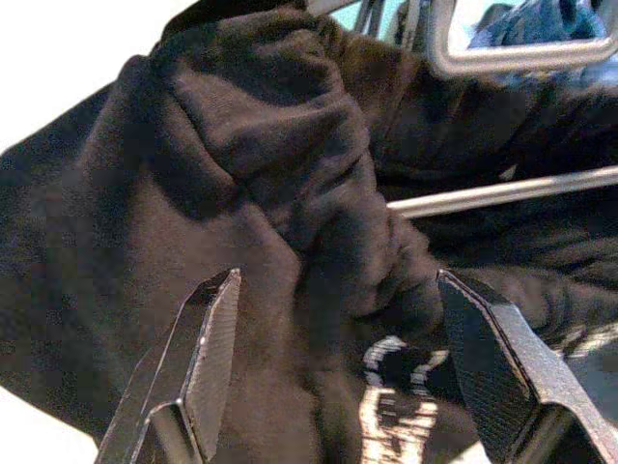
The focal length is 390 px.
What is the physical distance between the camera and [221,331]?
0.294 feet

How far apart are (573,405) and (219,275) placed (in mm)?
82

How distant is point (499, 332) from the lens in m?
0.080

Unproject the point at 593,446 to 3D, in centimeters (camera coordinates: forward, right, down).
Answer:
(6.9, 5.0, 3.8)

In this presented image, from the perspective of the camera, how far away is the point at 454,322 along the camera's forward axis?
101mm

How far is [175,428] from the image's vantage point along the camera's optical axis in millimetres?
68

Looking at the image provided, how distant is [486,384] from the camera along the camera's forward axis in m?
0.082

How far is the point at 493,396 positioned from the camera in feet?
0.257

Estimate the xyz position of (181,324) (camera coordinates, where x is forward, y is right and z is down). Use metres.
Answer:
(0.084, -0.027, 0.020)

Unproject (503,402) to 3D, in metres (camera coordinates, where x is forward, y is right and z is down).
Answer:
(0.075, 0.037, 0.033)

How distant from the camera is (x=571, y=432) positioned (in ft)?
0.211

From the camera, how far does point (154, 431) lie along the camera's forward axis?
0.214 feet

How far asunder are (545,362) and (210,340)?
65 mm

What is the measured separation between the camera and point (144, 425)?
6.4 centimetres

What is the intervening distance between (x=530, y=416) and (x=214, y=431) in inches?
2.38

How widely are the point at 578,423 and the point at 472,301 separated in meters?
0.032

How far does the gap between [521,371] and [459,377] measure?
30 millimetres
